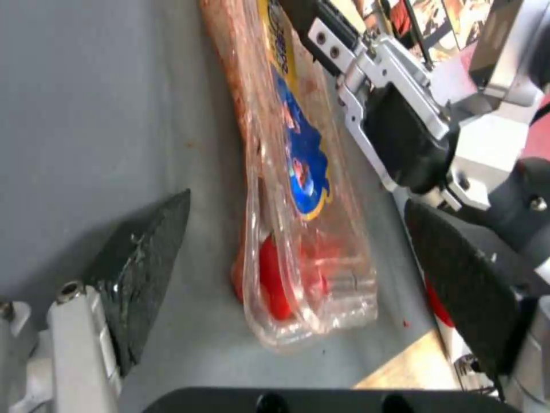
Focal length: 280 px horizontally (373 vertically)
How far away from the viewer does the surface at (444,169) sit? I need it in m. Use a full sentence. Along the camera's viewing axis, the surface at (444,169) is 0.14 m out.
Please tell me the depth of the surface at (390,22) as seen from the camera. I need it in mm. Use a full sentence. Relative to the camera, the surface at (390,22) sits at a depth of 1560 mm.
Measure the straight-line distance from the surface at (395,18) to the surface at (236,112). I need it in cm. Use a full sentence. The segment joining the surface at (395,18) and the surface at (236,112) has a length of 169 cm.
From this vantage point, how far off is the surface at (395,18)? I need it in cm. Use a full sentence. Relative to the camera, the surface at (395,18) sits at a depth of 153 cm.
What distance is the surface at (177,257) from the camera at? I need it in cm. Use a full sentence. The z-distance from the camera to the surface at (177,257) is 12 cm.
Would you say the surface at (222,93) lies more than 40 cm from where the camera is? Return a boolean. False
